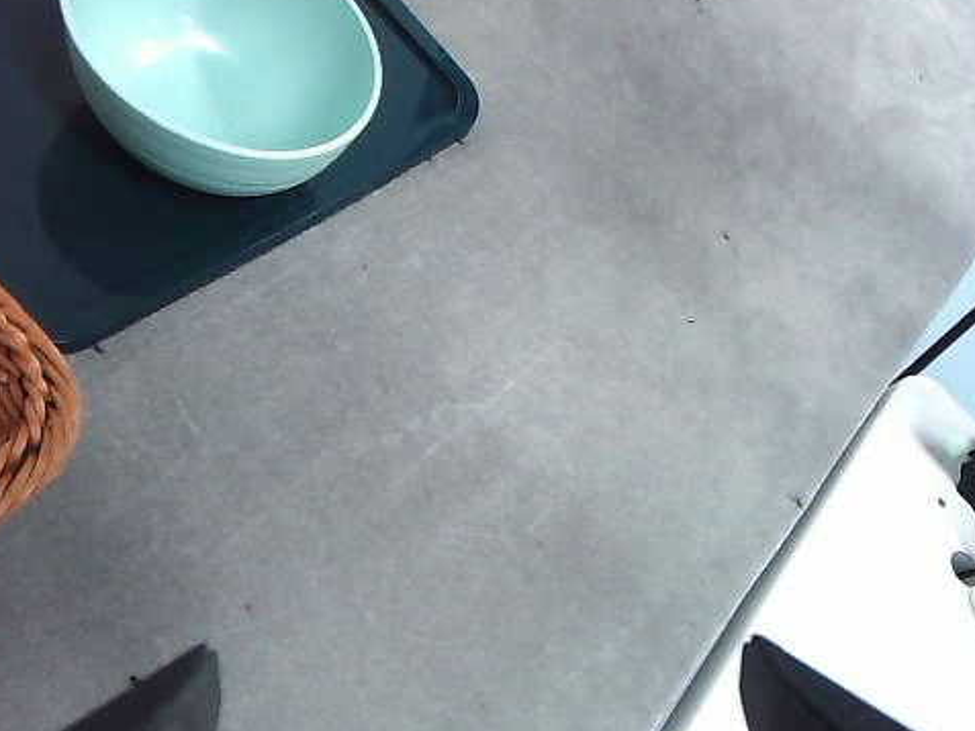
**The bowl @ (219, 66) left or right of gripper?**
left

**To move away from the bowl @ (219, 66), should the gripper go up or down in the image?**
down

